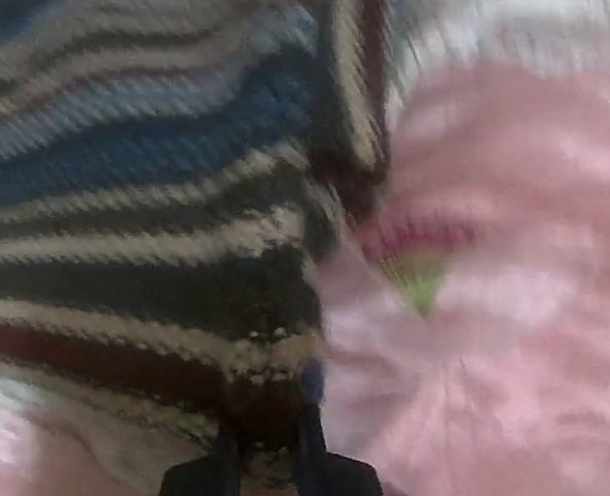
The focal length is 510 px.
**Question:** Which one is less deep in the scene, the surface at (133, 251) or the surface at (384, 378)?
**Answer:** the surface at (384, 378)

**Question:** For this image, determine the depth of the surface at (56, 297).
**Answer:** 16.4cm

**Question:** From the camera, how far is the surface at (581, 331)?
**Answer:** 11.9cm

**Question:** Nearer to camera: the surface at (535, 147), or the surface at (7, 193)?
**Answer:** the surface at (535, 147)

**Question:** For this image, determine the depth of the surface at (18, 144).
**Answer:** 19.2cm

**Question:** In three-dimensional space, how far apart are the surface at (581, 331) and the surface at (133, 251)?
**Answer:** 13.5cm

